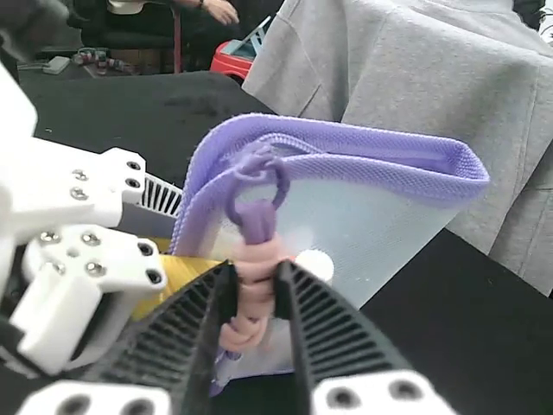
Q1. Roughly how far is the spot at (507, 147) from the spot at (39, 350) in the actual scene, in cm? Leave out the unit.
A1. 52.2

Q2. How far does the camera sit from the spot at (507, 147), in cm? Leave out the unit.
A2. 47.5

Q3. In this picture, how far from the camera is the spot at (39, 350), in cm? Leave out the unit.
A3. 8.8

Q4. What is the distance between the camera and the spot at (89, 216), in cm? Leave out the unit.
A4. 11.9

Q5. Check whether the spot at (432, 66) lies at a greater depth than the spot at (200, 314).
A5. Yes

